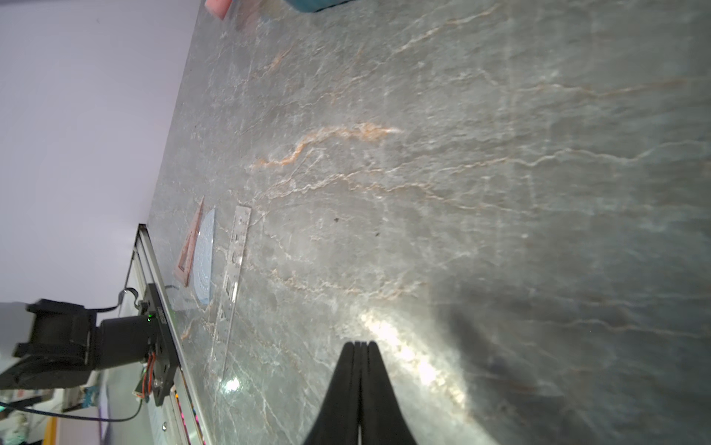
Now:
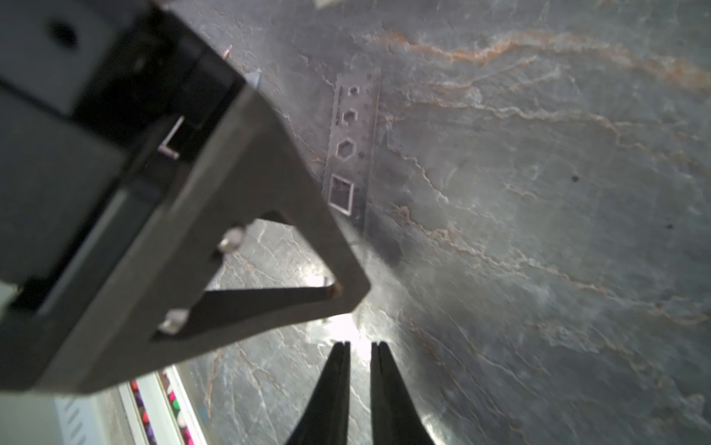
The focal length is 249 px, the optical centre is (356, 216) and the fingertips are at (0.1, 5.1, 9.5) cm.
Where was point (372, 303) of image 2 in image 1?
[269, 340]
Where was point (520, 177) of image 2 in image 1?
[316, 228]
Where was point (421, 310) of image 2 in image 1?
[288, 337]
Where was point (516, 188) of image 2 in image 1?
[315, 237]
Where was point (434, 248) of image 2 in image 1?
[289, 291]
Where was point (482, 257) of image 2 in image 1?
[307, 289]
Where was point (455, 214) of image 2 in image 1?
[294, 265]
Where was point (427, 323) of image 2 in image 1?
[292, 345]
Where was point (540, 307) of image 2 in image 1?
[334, 314]
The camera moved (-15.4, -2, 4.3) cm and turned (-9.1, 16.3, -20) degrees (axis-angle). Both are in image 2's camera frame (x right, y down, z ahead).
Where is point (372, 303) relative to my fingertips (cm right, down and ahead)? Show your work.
In image 1: (269, 340)
Lens distortion: small
With the camera's turn undone = (269, 340) rotated by (9.1, -16.3, 20) degrees = (150, 258)
Disparity in x = 150 − 372 = -222 px
Pixels from centre = 150 − 356 = -206 px
Depth = (focal length × move right − pixels from centre × move ahead) / disparity = (249 × (-15.4) − (-206) × 4.3) / (-222) = (-3834.6 − (-885.8)) / (-222) = -2948.8 / (-222) = 13.3 cm
Right of the camera ≈ 0.8 cm
Down from the camera ≈ 4.3 cm
Offset = (right, down, depth) − fingertips = (0.8, 4.3, 13.3) − (0.1, 5.1, 9.5) = (0.7, -0.8, 3.8) cm
Would closing now pinch that exact spot? no
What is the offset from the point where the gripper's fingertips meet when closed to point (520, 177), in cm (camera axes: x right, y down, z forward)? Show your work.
In image 1: (316, 228)
Lens distortion: small
With the camera's turn undone = (316, 228) rotated by (9.1, -16.3, 20) degrees = (244, 159)
Disparity in x = 244 − 520 = -276 px
Pixels from centre = 244 − 356 = -112 px
Depth = (focal length × move right − pixels from centre × move ahead) / disparity = (249 × (-15.4) − (-112) × 4.3) / (-276) = (-3834.6 − (-481.6)) / (-276) = -3353 / (-276) = 12.1 cm
Right of the camera = (x − centre x) × depth / focal length = (520 − 356) × 12.1 / 249 = 8.0 cm
Down from the camera = (y − centre y) × depth / focal length = (177 − 216) × 12.1 / 249 = -1.9 cm
Offset = (right, down, depth) − fingertips = (8.0, -1.9, 12.1) − (0.1, 5.1, 9.5) = (7.9, -7.0, 2.6) cm
Would closing now pinch that exact spot? no
